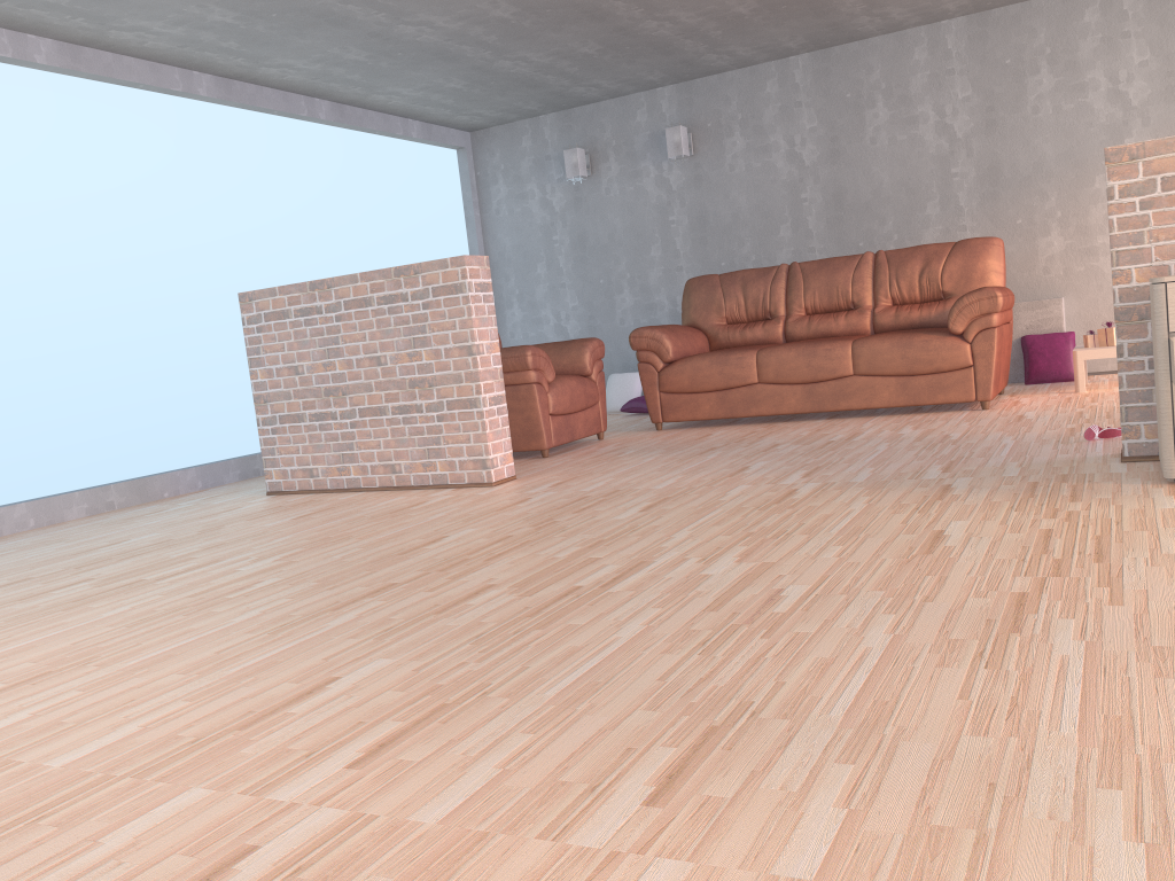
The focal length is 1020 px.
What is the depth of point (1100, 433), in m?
3.976
